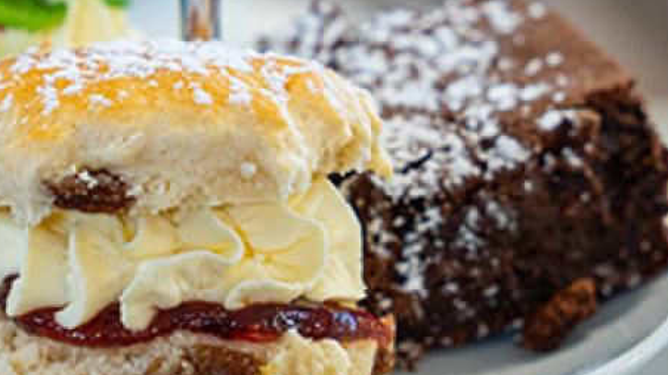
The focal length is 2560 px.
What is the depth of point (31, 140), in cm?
37.1
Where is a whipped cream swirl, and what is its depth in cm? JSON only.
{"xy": [178, 256], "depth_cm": 38.4}
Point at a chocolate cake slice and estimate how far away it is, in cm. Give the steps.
Position in the image: (497, 169)
Edges: (399, 9), (585, 316)
Size in pixels = √((585 − 399)² + (316 − 9)²) = 359 px
Physical size ≈ 6.2 cm
Distance = focal length × physical size / size in pixels = 2560 × 6.2 / 359 = 44.2 cm
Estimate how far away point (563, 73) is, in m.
0.452
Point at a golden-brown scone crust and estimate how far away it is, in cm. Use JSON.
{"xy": [157, 126], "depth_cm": 37.1}
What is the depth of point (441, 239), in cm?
43.6
